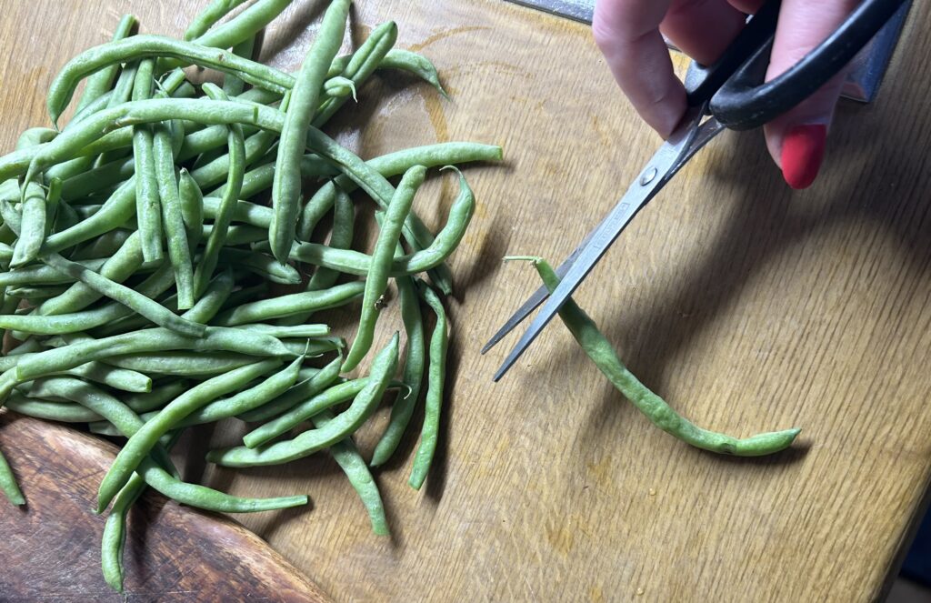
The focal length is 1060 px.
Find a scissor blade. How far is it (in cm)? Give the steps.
Pixel: (615, 225)
Edges: (495, 379), (699, 109)
Size in pixels = sqrt((699 - 495)^2 + (379 - 109)^2) = 338 px
Real size: about 10.3 cm
Distance from the camera = focal length * real size / size in pixels = 1060 * 10.3 / 338 = 32.3 cm
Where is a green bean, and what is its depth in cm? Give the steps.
Pixel: (648, 396)
Edges: (516, 256), (760, 455)
Size in pixels = sqrt((760 - 516)^2 + (455 - 256)^2) = 315 px
Real size: about 9.9 cm
Distance from the camera = focal length * real size / size in pixels = 1060 * 9.9 / 315 = 33.3 cm
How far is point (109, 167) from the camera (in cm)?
36.9
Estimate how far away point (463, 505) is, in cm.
35.5
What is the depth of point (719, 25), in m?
0.32
